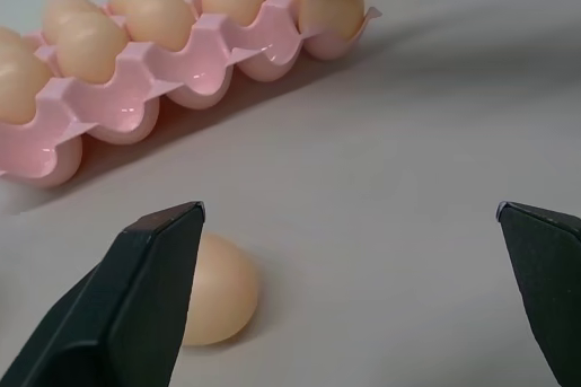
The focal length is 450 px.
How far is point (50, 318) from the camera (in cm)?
6.3
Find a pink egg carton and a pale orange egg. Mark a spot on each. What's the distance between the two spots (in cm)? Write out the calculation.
Pink egg carton: at (40, 154), depth ≈ 23.4 cm
Pale orange egg: at (89, 42), depth ≈ 24.3 cm
Difference across the image ≈ 6.6 cm
Depth difference = 24.3 - 23.4 = 0.9 cm
Straight-line distance = √(difference across the image² + depth difference²) = √(6.6² + 0.9²) = 6.7 cm
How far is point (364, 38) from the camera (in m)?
0.296
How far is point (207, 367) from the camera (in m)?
0.159
